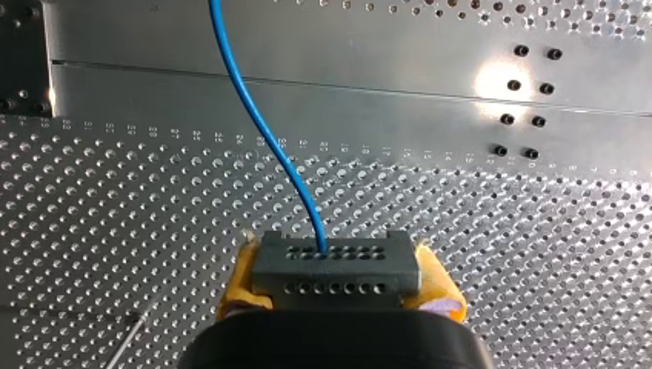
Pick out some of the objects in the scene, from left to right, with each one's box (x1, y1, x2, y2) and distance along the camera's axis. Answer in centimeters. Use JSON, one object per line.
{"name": "black screw", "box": [0, 98, 17, 111], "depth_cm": 41.9}
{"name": "black metal plate", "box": [0, 0, 52, 117], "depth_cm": 40.8}
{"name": "thin metal rod", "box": [103, 314, 146, 369], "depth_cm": 47.5}
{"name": "black screw", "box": [547, 49, 563, 60], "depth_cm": 40.9}

